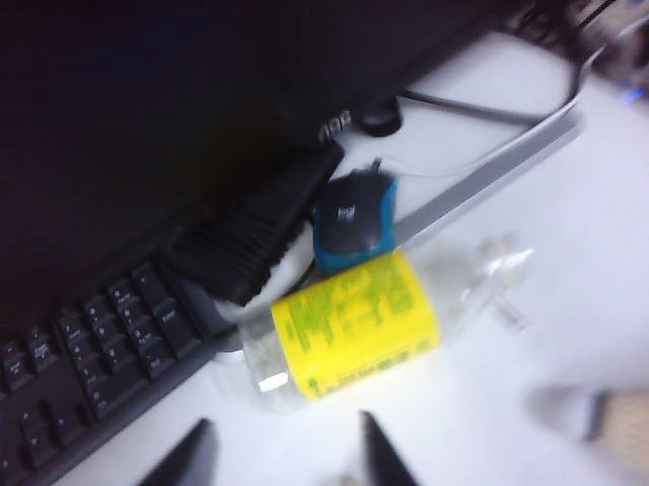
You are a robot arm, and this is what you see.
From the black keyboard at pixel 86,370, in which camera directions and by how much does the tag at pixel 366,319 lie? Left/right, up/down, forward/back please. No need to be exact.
7 inches right, then 2 inches up, then 2 inches back
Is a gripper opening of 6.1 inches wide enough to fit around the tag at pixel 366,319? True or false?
True
